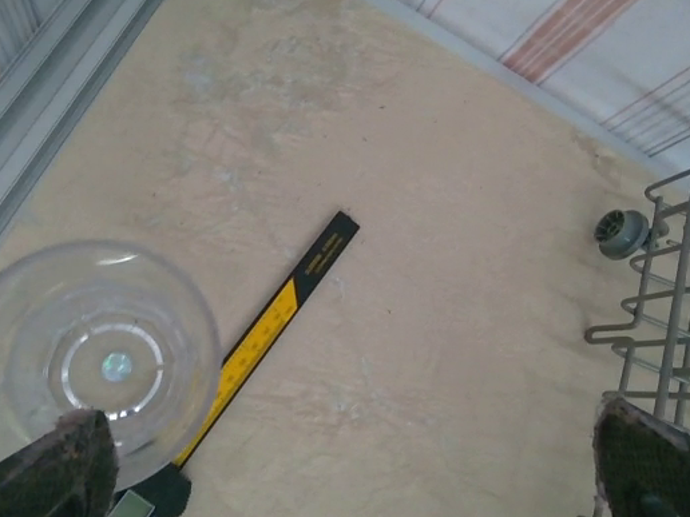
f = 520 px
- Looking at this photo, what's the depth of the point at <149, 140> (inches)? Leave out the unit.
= 11
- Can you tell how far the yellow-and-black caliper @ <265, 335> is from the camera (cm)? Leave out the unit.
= 28
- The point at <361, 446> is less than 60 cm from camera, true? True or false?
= True
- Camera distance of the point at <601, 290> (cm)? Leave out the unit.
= 36
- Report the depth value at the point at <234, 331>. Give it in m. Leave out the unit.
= 0.28
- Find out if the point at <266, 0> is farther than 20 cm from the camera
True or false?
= True
